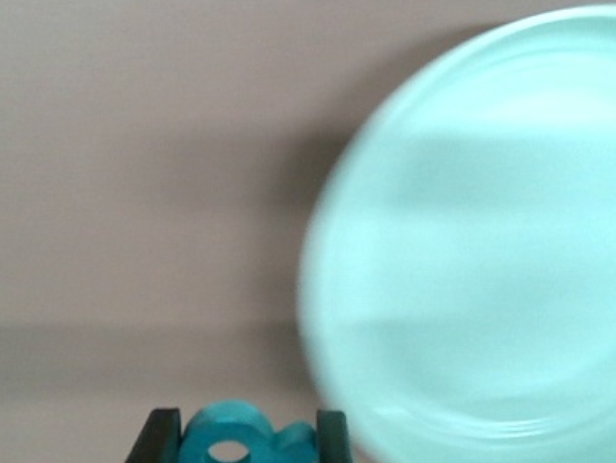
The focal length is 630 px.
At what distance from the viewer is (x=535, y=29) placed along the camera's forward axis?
0.692ft

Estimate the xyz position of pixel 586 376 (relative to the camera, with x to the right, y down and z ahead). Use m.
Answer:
(0.121, 0.063, 0.275)

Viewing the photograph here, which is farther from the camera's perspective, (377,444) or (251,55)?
(377,444)

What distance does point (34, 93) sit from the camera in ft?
0.714

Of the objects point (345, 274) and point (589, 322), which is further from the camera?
point (589, 322)

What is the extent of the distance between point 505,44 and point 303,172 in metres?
0.084

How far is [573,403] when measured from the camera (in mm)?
278

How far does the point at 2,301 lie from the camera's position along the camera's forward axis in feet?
0.784

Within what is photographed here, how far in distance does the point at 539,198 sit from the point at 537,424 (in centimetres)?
10.2

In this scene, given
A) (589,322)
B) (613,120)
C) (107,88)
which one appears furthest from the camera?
(589,322)

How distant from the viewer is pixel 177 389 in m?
0.259

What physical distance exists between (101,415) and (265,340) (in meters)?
0.076

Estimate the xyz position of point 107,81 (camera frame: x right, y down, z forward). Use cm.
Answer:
(-7.1, -5.3, 22.0)

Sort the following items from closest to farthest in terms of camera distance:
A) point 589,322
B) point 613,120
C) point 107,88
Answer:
point 107,88 < point 613,120 < point 589,322

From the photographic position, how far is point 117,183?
9.10 inches

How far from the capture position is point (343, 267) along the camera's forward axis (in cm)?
22.7

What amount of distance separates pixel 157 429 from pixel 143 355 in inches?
4.44

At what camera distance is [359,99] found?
233 millimetres

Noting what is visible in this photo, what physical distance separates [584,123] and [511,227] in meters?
0.048

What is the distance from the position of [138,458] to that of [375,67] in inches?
6.23

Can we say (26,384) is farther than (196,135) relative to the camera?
Yes

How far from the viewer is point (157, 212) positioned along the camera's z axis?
0.236 m

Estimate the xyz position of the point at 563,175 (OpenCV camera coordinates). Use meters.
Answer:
(0.100, -0.022, 0.246)
